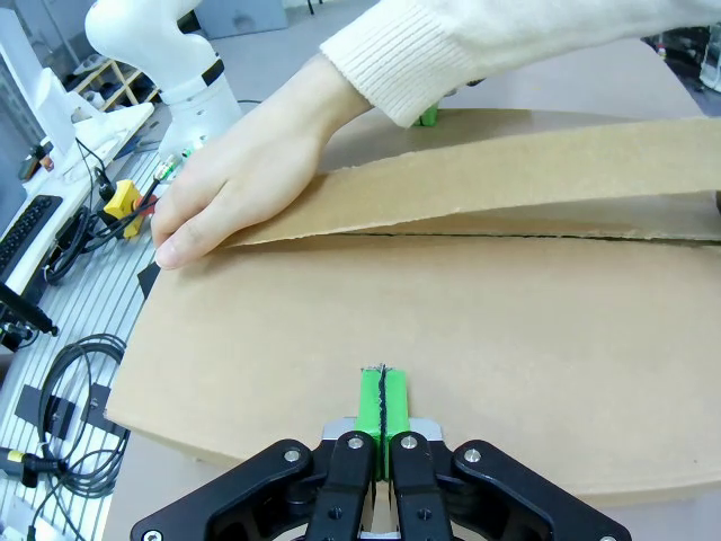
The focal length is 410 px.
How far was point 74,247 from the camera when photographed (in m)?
0.607

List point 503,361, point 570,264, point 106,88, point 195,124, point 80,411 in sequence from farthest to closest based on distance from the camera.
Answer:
1. point 106,88
2. point 195,124
3. point 80,411
4. point 570,264
5. point 503,361

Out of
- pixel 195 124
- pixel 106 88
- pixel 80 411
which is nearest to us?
pixel 80 411

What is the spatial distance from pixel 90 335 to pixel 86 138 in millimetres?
618

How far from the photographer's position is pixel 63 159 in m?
0.808

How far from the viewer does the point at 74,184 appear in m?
0.730

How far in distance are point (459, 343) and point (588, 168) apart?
0.314ft

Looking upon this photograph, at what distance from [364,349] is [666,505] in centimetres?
22.8

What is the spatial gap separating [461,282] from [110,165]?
0.888 metres

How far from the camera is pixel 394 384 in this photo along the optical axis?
0.432ft

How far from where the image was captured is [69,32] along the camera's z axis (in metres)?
2.067

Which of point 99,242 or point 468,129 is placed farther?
point 99,242

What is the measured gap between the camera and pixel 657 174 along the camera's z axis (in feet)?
0.460

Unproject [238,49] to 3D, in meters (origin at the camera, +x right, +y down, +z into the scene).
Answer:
(-1.058, -1.957, 3.004)

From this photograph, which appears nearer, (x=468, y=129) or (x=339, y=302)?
(x=339, y=302)

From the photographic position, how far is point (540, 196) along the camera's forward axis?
0.526 ft

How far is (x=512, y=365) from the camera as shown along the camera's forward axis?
0.155m

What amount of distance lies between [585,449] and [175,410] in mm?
179

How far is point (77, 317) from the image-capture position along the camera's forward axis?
584mm

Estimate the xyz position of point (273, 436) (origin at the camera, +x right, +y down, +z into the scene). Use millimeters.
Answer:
(-36, 64, 155)

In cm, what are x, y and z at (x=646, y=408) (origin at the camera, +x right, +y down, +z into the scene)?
(11.3, 5.2, 13.0)

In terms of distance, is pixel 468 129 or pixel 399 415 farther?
pixel 468 129

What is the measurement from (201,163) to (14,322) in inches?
26.05
